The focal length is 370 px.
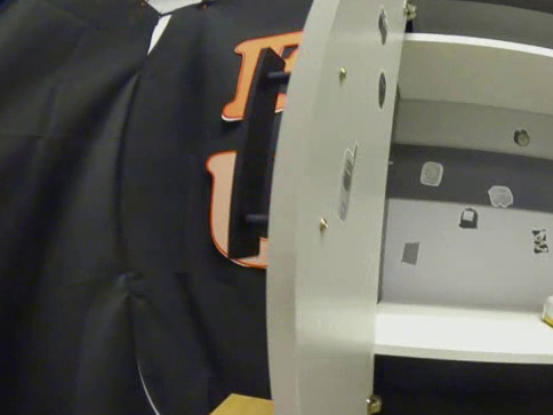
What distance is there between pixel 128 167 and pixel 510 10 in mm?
914

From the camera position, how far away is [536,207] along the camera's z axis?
523mm

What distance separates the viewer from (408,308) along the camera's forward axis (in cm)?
54.7

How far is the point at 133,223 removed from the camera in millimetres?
902

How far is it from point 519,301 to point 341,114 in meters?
0.548

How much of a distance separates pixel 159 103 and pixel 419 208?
764 millimetres

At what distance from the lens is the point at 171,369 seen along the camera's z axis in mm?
857

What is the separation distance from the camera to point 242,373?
0.877 metres

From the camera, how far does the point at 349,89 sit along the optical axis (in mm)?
228

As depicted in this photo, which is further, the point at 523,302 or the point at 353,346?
the point at 523,302

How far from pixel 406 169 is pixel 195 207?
526 millimetres

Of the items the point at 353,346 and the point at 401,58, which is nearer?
the point at 353,346

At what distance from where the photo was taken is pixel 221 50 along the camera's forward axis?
93.6 centimetres

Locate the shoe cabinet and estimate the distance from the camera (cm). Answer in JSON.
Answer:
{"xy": [541, 82], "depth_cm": 44.4}

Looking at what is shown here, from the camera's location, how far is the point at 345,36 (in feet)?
0.664

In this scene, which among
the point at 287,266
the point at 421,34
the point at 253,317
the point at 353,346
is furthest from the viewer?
the point at 253,317

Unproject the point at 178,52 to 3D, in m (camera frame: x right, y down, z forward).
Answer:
(-0.331, -0.515, 0.967)

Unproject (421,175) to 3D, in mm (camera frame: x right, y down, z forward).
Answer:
(249, -70, 609)
